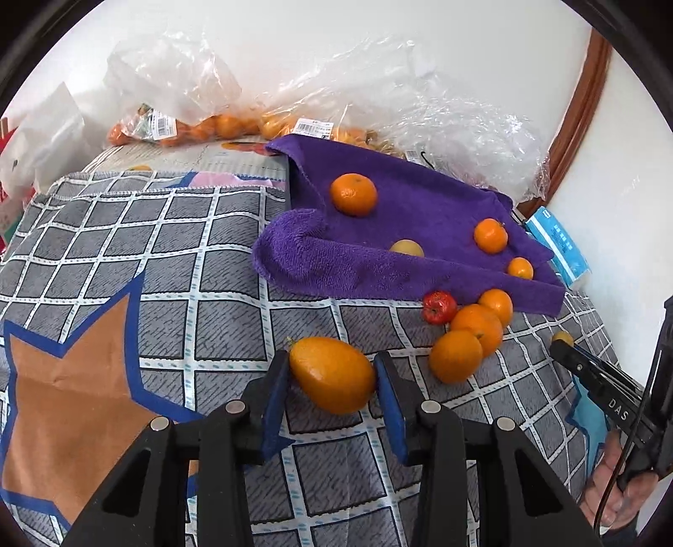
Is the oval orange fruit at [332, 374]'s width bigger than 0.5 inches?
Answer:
yes
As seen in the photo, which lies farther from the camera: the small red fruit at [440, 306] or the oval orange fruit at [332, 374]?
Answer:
the small red fruit
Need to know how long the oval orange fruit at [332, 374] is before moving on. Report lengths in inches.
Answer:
roughly 1.6 inches
